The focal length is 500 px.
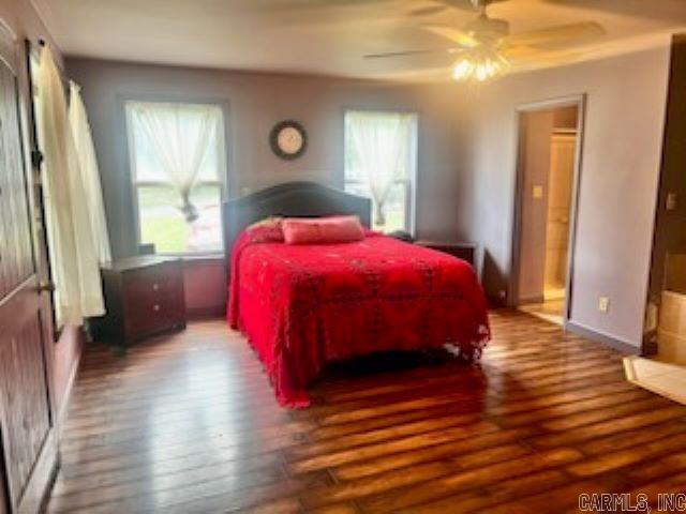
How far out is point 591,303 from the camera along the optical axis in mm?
4367

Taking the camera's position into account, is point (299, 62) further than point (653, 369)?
Yes

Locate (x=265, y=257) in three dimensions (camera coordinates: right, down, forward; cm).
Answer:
(-62, 0, 397)

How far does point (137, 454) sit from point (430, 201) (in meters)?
4.29

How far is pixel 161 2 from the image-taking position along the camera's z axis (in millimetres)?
2893

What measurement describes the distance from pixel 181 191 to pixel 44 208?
2.09 meters

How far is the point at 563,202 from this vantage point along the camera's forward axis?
591cm

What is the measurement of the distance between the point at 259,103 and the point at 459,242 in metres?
2.81

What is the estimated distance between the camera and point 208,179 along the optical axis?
5.04m

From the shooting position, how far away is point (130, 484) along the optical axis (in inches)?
90.4

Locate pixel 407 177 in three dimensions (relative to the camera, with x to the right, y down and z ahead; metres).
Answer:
(0.76, -0.94, 5.80)

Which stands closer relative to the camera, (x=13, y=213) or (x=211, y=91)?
(x=13, y=213)

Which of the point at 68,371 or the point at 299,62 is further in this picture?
the point at 299,62

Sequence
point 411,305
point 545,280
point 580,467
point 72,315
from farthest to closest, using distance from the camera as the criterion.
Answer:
point 545,280 → point 411,305 → point 72,315 → point 580,467

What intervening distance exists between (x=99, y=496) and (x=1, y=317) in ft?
3.22

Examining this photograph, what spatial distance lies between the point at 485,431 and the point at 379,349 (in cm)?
95

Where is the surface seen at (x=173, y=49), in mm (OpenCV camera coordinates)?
(-1382, -1687, 4027)

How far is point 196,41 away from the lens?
148 inches

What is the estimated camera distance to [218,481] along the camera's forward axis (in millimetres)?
2324

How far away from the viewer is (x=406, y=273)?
357 cm

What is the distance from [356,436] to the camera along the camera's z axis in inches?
108

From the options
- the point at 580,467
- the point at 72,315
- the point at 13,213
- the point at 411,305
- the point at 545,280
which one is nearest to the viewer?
the point at 13,213

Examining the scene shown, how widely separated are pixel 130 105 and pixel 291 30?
6.62 ft
